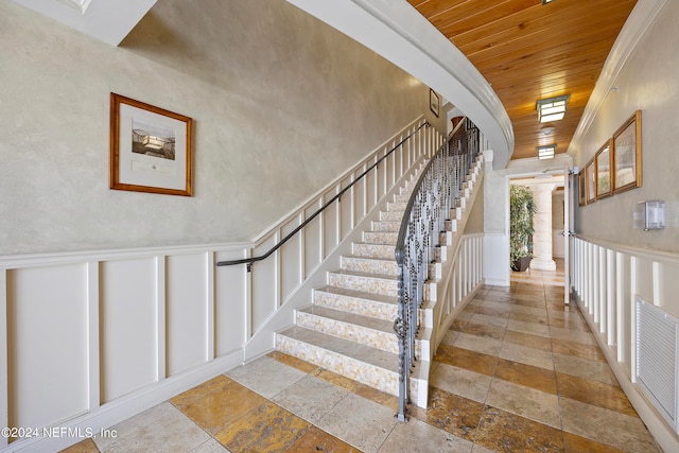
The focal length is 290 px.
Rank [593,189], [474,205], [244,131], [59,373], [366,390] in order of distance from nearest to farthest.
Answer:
[59,373] → [366,390] → [244,131] → [593,189] → [474,205]

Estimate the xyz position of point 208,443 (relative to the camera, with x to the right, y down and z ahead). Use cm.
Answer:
(-69, 115, 152)

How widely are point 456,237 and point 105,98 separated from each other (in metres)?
3.20

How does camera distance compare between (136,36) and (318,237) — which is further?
(318,237)

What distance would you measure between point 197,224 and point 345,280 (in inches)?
62.4

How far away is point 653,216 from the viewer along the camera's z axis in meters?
1.58

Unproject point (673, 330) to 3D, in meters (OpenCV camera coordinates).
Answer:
(1.53, 0.48, 1.32)

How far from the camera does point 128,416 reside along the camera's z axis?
1725 millimetres

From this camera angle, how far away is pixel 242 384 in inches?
81.5

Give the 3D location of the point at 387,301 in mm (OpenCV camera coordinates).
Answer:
(427, 667, 2551)

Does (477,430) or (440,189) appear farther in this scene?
(440,189)

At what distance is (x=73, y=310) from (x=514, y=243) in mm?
7634

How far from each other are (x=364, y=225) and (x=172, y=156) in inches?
96.1

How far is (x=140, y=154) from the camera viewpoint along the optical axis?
1.80 metres

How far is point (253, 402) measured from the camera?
1.86m

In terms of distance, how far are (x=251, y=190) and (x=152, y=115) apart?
86cm

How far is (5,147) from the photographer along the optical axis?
135 centimetres

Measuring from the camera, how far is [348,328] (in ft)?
8.00

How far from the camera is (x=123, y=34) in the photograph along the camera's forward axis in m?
1.59

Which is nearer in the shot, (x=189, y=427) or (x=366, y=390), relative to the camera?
(x=189, y=427)

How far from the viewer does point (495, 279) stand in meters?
5.25

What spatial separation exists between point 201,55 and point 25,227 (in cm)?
153

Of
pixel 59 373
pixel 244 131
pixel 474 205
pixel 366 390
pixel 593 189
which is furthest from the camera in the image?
pixel 474 205
